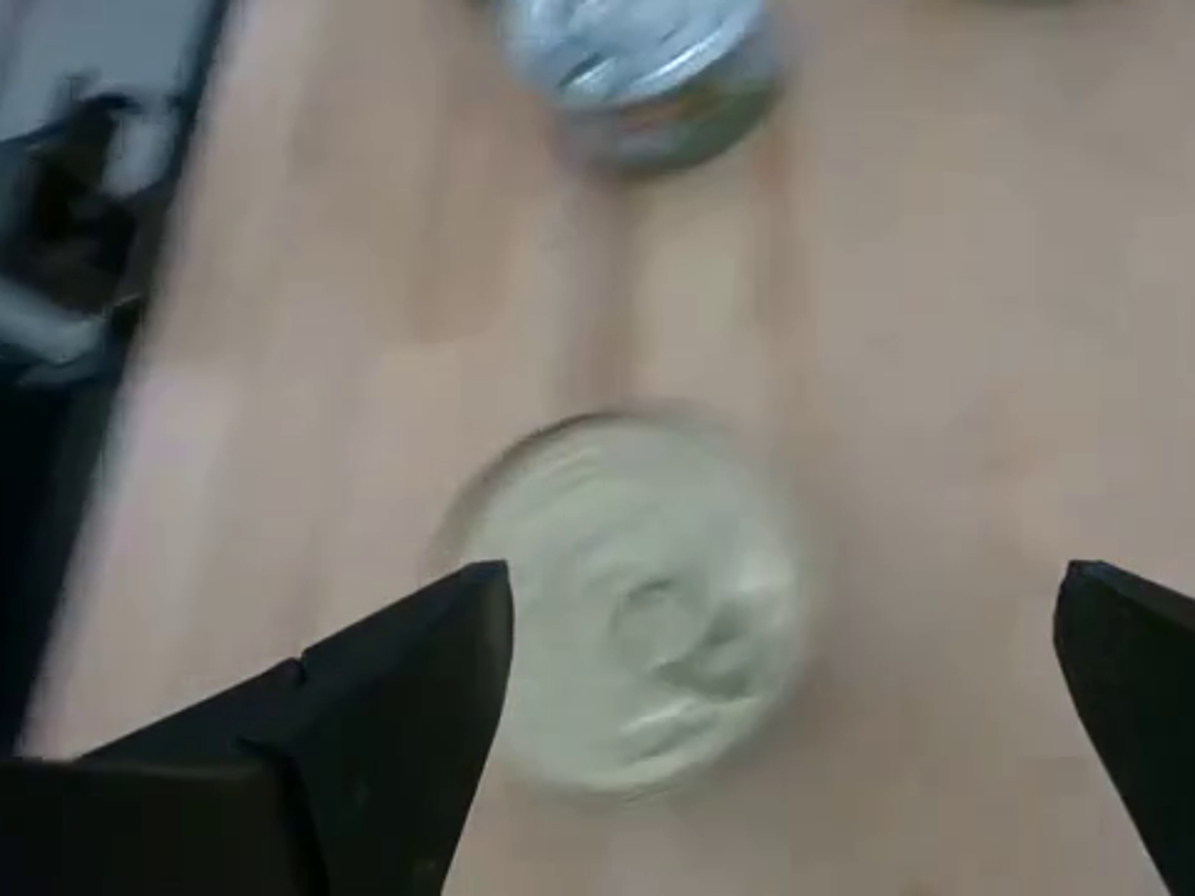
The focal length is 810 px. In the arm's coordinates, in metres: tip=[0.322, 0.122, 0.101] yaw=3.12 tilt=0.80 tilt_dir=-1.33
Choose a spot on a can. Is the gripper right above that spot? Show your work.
Can: at (653, 70)
Going straight down, the gripper lands at: (849, 679)
Gap right in the picture ≈ -0.040 m
Gap up in the picture ≈ 0.165 m
Picture right, in the arm's axes = (cos(yaw), sin(yaw)) = (cos(3.12), sin(3.12)) = (-1.000, 0.022)
Picture up, in the arm's axes = (-sin(yaw), cos(yaw)) = (-0.022, -1.000)
Move = gap right × picture right + gap up × picture up = -0.040 × (-1.000, 0.022) + 0.165 × (-0.022, -1.000) = (0.036, -0.166) m
Target = tip + move = (0.322, 0.122) + (0.036, -0.166) = (0.358, -0.044) m
Distance to move = √(0.036² + (-0.166)²) = 0.170 m
Lined up (within 0.02 m)? 0.170 ≥ 0.02, so no
